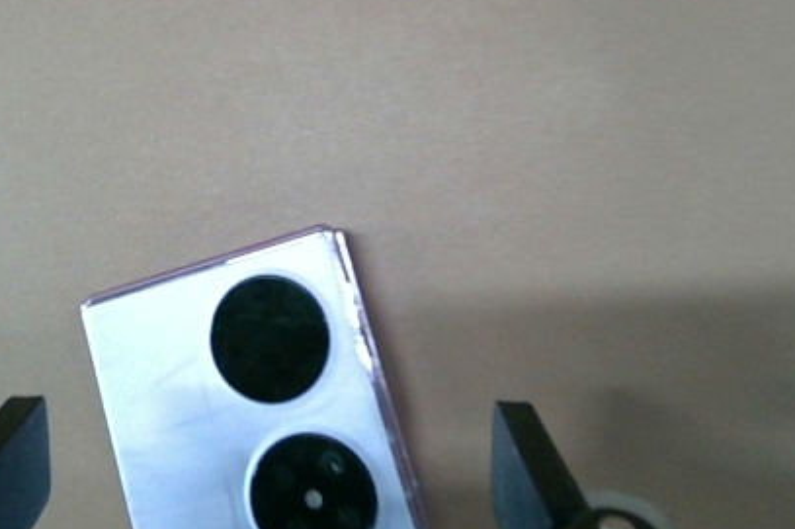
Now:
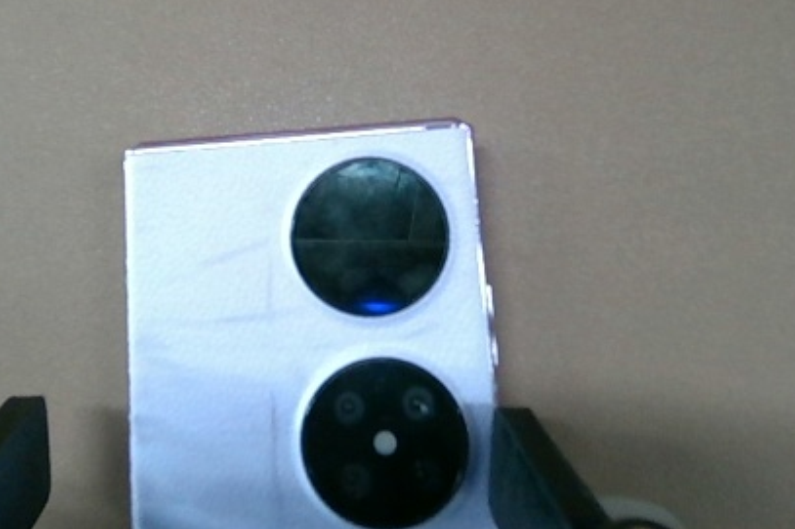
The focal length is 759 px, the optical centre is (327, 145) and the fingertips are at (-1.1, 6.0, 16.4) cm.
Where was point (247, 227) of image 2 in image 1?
[179, 349]
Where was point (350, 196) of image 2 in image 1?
[249, 309]
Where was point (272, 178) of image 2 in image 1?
[190, 306]
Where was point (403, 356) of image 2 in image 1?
[313, 429]
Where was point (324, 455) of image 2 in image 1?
[270, 516]
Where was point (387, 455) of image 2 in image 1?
[317, 509]
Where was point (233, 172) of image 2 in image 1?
[161, 307]
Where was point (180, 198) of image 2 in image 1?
[127, 335]
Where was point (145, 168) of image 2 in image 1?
[97, 317]
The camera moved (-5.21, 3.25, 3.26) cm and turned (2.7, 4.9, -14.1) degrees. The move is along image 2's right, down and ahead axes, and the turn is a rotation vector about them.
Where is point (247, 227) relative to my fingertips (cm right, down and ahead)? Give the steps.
Same point in image 1: (179, 349)
Lens distortion: small
Without the rotation = (179, 349) rotated by (-2.7, -4.9, 14.1) degrees = (57, 341)
Disparity in x = 57 - 247 = -190 px
Pixels from centre = 57 - 327 = -270 px
Depth = (focal length * move right - pixels from centre * move ahead) / disparity = (759 * (-5.21) - (-270) * 3.26) / (-190) = (-3954.39 - (-880.2)) / (-190) = -3074.19 / (-190) = 16.2 cm
Right of the camera = (x - centre x) * depth / focal length = (247 - 327) * 16.2 / 759 = -1.7 cm
Down from the camera = (y - centre y) * depth / focal length = (227 - 145) * 16.2 / 759 = 1.8 cm
From the fingertips = (right, down, depth) - fingertips = (-1.7, 1.8, 16.2) - (-1.1, 6.0, 16.4) = (-0.6, -4.2, -0.2) cm
Between the fingers? no
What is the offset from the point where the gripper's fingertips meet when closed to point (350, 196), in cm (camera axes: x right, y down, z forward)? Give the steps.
Same point in image 1: (249, 309)
Lens distortion: small
Without the rotation = (249, 309) rotated by (-2.7, -4.9, 14.1) degrees = (139, 316)
Disparity in x = 139 - 350 = -211 px
Pixels from centre = 139 - 327 = -188 px
Depth = (focal length * move right - pixels from centre * move ahead) / disparity = (759 * (-5.21) - (-188) * 3.26) / (-211) = (-3954.39 - (-612.88)) / (-211) = -3341.51 / (-211) = 15.8 cm
Right of the camera = (x - centre x) * depth / focal length = (350 - 327) * 15.8 / 759 = 0.5 cm
Down from the camera = (y - centre y) * depth / focal length = (196 - 145) * 15.8 / 759 = 1.1 cm
From the fingertips = (right, down, depth) - fingertips = (0.5, 1.1, 15.8) - (-1.1, 6.0, 16.4) = (1.6, -4.9, -0.6) cm
Between the fingers? no
